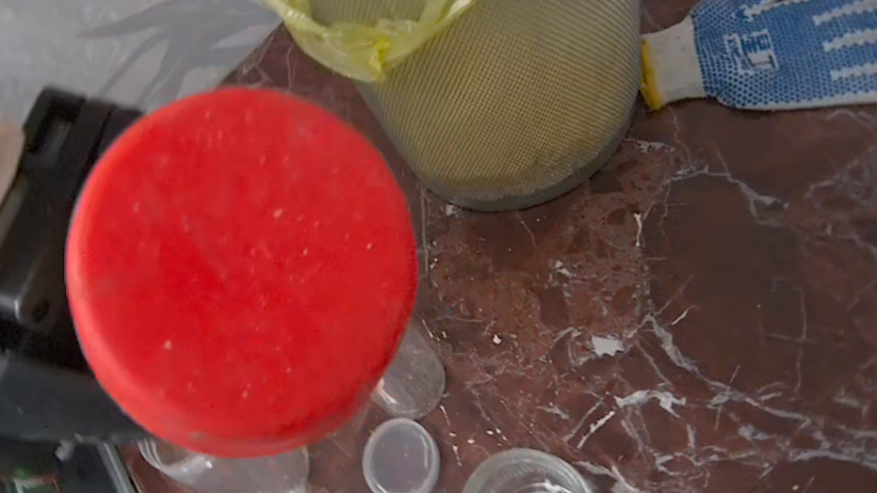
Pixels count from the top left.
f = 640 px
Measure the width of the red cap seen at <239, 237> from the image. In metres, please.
Approx. 0.061 m
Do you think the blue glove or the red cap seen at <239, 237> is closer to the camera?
The red cap
